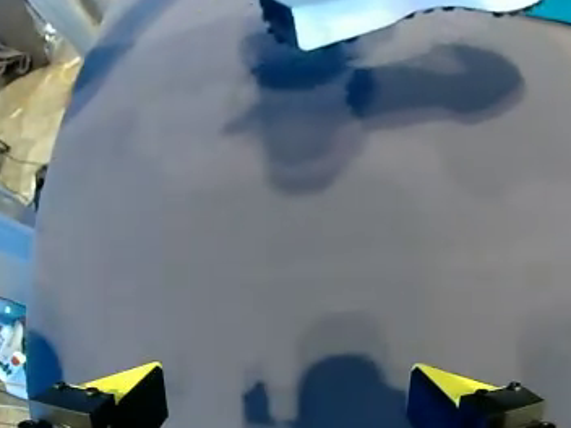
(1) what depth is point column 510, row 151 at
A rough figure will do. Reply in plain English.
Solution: Its depth is about 279 millimetres.
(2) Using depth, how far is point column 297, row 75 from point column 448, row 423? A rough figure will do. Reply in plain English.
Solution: I get 347 millimetres.
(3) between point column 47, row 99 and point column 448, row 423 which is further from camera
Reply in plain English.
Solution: point column 47, row 99
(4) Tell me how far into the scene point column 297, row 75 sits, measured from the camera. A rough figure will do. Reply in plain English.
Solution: That's 350 millimetres.
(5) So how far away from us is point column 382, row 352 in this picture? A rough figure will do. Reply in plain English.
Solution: Somewhere near 237 millimetres.
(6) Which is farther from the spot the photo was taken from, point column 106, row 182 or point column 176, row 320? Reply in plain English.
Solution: My answer is point column 106, row 182.
